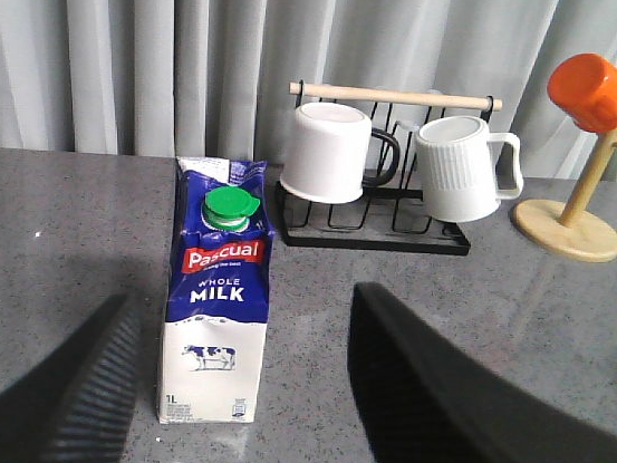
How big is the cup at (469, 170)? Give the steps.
Real size ≈ 11.4 cm
Edges: (465, 116), (474, 218)
Size in pixels = sqrt((474 - 465)^2 + (218 - 116)^2) = 102 px
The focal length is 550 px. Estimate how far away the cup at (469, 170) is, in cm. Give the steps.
Depth = focal length * real size / size in pixels = 550 * 11.4 / 102 = 61.5 cm
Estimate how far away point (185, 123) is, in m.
0.785
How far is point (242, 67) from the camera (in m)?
0.754
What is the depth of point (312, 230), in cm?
66.8
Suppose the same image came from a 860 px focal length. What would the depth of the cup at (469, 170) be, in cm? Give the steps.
Depth = focal length * real size / size in pixels = 860 * 11.4 / 102 = 96.1 cm
